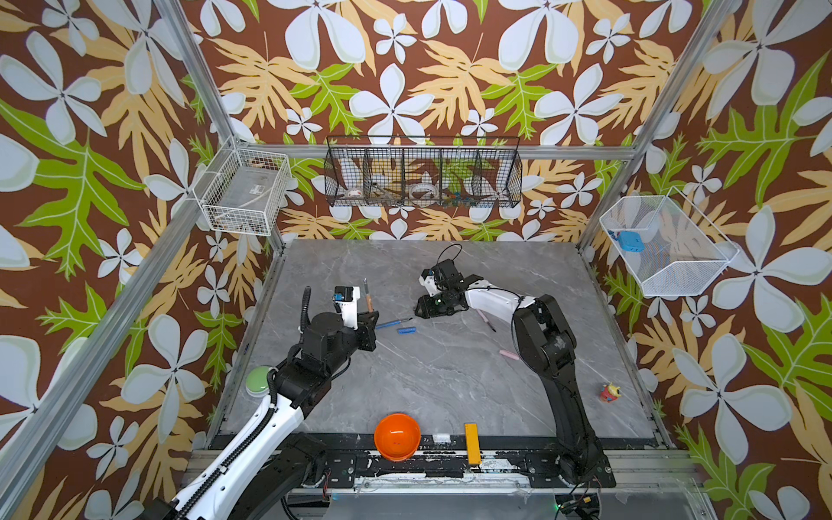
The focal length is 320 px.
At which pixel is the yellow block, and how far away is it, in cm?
(473, 437), 79.6 cm
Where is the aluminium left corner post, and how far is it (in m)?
(218, 105), 0.844 m
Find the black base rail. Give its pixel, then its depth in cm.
(321, 459), 67.0 cm
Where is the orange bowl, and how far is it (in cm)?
(397, 436), 79.2 cm
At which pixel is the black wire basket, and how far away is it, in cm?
(367, 172), 98.5 cm
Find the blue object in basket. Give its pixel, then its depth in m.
(628, 240), 0.872 m
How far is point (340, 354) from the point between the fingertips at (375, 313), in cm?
16.9
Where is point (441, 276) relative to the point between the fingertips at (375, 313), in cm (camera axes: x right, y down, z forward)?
16.6, -8.9, 10.5
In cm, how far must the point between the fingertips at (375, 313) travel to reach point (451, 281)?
22.3
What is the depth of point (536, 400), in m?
0.86
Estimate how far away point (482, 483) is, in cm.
74.3
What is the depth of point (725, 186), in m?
0.68
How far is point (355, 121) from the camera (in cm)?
89.4
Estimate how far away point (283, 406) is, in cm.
50.7
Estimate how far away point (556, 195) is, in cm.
109.3
